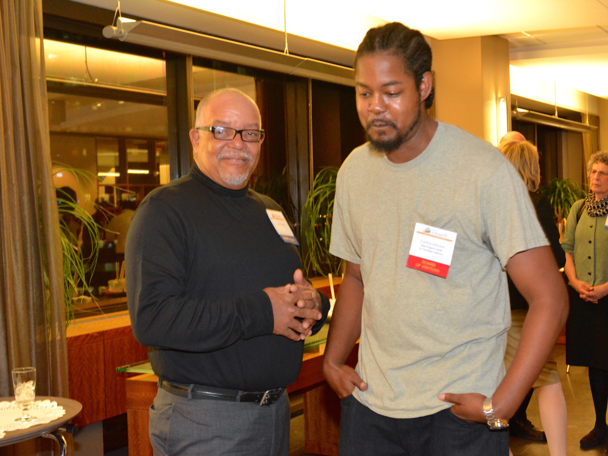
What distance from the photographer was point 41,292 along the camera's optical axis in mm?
2798

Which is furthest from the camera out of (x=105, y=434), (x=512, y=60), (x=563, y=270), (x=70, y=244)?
(x=512, y=60)

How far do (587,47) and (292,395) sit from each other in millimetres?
5177

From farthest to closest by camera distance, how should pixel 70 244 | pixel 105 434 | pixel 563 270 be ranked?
pixel 563 270 > pixel 105 434 > pixel 70 244

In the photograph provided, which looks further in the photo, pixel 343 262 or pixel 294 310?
pixel 343 262

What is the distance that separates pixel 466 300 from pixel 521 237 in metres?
0.18

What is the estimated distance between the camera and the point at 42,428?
188cm

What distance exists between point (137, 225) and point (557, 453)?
235cm

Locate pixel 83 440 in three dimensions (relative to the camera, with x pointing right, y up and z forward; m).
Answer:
(-1.13, -1.09, 3.24)

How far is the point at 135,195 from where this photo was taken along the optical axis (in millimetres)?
4022

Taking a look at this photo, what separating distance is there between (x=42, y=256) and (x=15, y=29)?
0.99 meters

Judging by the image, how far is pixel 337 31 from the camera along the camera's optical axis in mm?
5184

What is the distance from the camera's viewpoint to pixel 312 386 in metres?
3.44

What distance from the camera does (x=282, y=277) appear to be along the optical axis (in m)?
1.89

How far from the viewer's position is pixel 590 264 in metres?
3.83

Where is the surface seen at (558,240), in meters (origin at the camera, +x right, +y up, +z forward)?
(1.16, -0.06, 2.85)

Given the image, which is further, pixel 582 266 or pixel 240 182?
pixel 582 266

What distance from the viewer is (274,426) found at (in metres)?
1.81

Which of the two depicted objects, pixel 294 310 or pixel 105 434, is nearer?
pixel 294 310

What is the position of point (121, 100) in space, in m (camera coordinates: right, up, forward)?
(-1.14, 0.80, 3.96)

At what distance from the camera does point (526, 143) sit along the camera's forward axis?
2987mm

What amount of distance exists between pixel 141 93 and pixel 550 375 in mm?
2968

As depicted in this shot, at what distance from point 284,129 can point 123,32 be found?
2720mm
